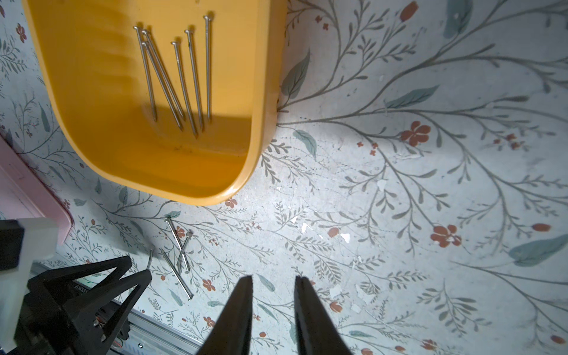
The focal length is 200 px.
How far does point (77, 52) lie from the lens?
0.147 m

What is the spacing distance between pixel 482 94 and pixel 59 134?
42.8 cm

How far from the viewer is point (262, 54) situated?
87 mm

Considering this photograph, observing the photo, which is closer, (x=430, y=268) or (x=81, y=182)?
(x=430, y=268)

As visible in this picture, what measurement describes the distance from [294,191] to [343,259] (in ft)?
0.239

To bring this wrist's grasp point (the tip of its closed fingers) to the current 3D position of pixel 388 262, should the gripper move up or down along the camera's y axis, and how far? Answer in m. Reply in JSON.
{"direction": "down", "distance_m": 0.019}

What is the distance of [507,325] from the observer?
152 mm

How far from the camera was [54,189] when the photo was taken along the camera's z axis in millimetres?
302

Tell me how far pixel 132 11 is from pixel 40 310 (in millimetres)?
254

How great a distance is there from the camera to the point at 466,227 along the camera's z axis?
141mm

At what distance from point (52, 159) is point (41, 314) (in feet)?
0.675

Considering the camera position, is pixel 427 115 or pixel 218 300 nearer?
pixel 427 115

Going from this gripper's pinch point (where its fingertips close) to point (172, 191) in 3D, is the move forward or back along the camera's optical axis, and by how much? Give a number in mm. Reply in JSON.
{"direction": "forward", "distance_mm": 36}

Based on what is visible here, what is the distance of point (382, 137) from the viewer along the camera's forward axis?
0.462 ft

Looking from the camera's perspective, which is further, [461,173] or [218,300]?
[218,300]

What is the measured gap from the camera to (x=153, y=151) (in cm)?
18.1

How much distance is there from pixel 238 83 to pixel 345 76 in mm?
82

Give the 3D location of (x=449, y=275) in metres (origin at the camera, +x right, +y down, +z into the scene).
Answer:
(0.135, 0.074, 0.154)

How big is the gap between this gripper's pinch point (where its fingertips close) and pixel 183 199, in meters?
0.077

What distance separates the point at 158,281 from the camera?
0.285 meters

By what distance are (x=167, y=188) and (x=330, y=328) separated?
12.0cm

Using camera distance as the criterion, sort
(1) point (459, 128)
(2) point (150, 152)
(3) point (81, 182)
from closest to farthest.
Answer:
(1) point (459, 128) → (2) point (150, 152) → (3) point (81, 182)

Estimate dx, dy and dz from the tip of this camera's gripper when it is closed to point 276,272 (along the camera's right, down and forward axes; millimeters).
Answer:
(0, 47, 115)

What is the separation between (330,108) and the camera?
14.6 cm

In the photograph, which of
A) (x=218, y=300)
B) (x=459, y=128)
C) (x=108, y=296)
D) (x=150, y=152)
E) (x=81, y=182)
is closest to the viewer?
(x=459, y=128)

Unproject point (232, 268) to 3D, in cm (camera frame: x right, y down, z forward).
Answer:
(-5.1, 10.2, 23.0)

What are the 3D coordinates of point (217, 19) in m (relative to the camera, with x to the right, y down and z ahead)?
(-0.044, -0.108, 0.150)
